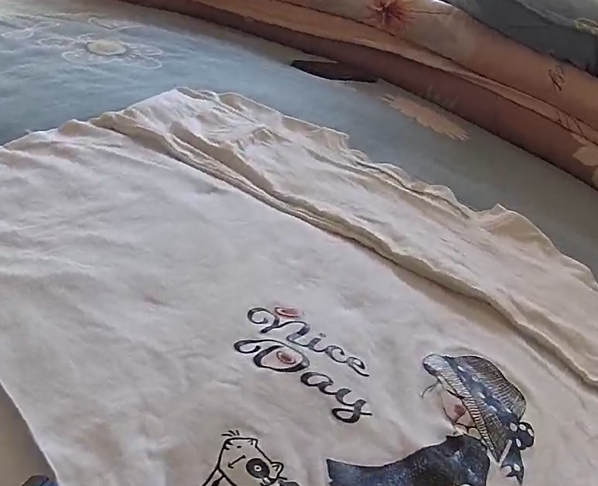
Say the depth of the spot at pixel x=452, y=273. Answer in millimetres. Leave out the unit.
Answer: 404
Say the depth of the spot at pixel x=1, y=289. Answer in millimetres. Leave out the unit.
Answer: 261
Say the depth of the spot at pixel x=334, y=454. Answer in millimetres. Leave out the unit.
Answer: 228
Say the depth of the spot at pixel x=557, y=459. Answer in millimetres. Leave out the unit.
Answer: 269
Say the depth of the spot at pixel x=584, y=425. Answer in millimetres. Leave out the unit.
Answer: 302
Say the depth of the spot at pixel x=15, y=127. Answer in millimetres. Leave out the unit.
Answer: 461
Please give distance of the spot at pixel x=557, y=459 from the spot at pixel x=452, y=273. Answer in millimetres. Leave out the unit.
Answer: 163
